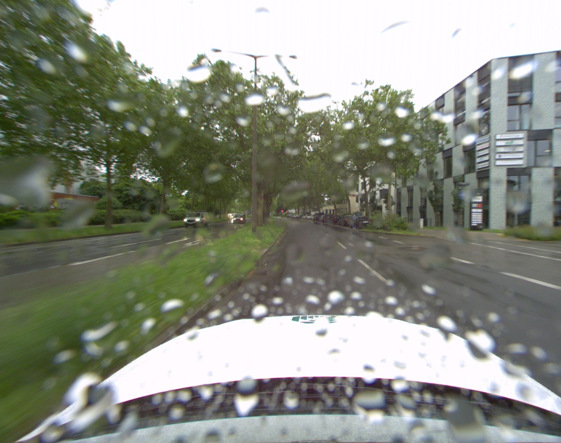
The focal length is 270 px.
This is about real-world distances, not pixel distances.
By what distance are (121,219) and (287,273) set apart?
126 ft

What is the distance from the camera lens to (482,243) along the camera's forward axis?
12793mm

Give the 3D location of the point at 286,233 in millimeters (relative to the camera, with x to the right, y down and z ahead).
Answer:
(611, 943, 21340)

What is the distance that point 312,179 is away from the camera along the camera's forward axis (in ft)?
187

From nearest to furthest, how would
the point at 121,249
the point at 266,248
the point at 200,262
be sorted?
the point at 200,262
the point at 266,248
the point at 121,249

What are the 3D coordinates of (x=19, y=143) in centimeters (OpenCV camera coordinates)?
(-1886, -564, 2176)

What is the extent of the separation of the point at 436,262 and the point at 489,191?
25693 mm

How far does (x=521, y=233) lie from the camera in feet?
53.5

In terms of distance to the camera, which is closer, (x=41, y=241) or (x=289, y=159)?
(x=41, y=241)

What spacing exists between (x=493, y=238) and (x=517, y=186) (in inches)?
586

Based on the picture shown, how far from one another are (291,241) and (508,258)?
983 centimetres

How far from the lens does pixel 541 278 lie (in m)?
5.69

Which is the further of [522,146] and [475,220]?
[522,146]

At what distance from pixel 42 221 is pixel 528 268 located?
116 feet

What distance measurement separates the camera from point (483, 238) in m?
16.1

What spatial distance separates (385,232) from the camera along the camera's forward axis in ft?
67.9

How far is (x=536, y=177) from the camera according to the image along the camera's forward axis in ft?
79.0

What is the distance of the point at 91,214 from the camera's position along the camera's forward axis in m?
34.3

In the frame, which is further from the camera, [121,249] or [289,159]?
[289,159]

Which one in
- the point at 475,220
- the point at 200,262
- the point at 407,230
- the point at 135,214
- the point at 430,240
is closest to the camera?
the point at 200,262

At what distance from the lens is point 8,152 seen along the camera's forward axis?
19.7 m

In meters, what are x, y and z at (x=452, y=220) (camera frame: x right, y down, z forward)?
(21.96, -0.04, 31.98)

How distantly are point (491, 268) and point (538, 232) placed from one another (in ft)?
44.1
